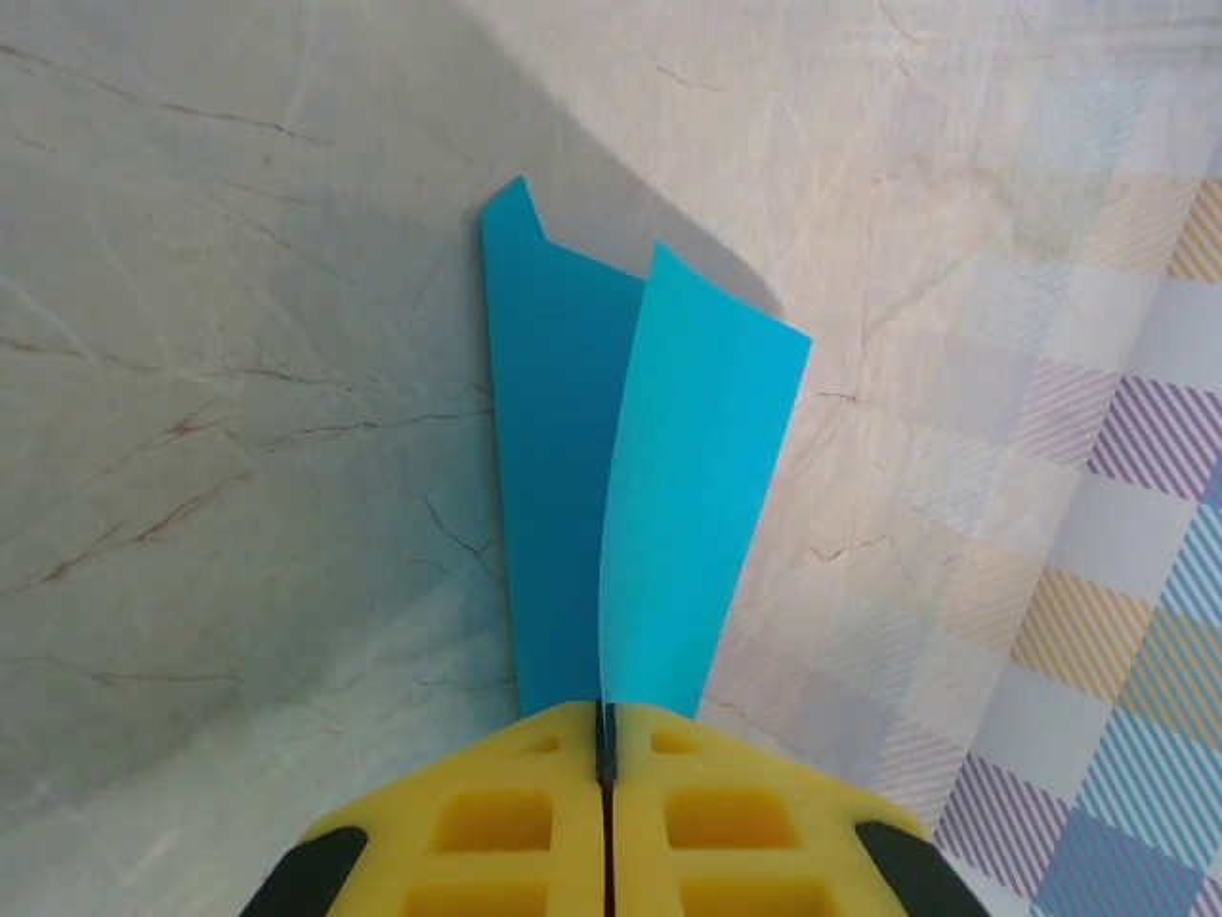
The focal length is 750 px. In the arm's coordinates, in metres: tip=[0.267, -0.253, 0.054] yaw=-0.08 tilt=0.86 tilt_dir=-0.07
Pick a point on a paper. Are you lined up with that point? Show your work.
Paper: pixel (632, 480)
Spot straight below the gripper: (424, 625)
Gap right in the picture ≈ 0.041 m
Gap up in the picture ≈ 0.010 m
Picture right, in the arm's axes = (cos(yaw), sin(yaw)) = (cos(-0.08), sin(-0.08)) = (0.997, -0.080)
Picture up, in the arm's axes = (-sin(yaw), cos(yaw)) = (0.080, 0.997)
Move = gap right · picture right + gap up · picture up = 0.041 · (0.997, -0.080) + 0.010 · (0.080, 0.997) = (0.042, 0.007) m
Goal = tip + move = (0.267, -0.253) + (0.042, 0.007) = (0.309, -0.246) m
Distance to move = √(0.042² + 0.007²) = 0.043 m
Lined up (within 0.02 m)? 0.043 ≥ 0.02, so no
